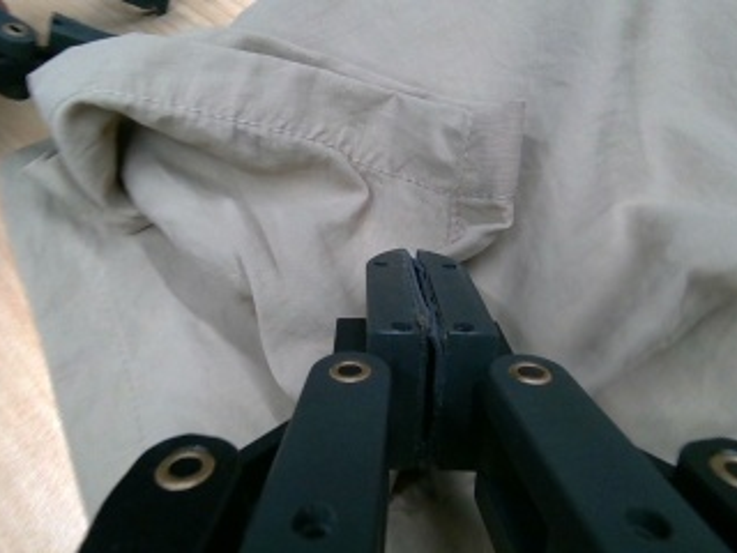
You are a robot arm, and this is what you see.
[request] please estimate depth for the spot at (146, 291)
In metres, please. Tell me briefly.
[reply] Roughly 0.149 m from the viewpoint.
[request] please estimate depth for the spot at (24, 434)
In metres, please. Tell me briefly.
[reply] Roughly 0.135 m from the viewpoint.
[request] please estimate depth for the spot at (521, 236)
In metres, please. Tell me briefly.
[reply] Roughly 0.151 m from the viewpoint.
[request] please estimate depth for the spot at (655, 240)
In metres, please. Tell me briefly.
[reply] Roughly 0.134 m from the viewpoint.
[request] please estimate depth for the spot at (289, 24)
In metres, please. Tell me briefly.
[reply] Roughly 0.186 m from the viewpoint.
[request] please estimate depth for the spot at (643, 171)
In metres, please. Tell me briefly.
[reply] Roughly 0.157 m from the viewpoint.
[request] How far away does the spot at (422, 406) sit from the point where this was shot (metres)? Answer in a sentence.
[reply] It's 0.083 m away.
